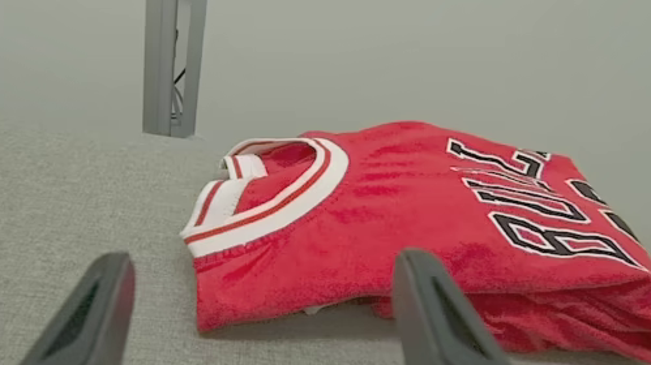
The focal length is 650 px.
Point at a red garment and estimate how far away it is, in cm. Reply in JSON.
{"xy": [333, 198], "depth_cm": 32.2}
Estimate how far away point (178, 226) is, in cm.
36.9
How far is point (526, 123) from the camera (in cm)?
81.5
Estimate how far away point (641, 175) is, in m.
0.842
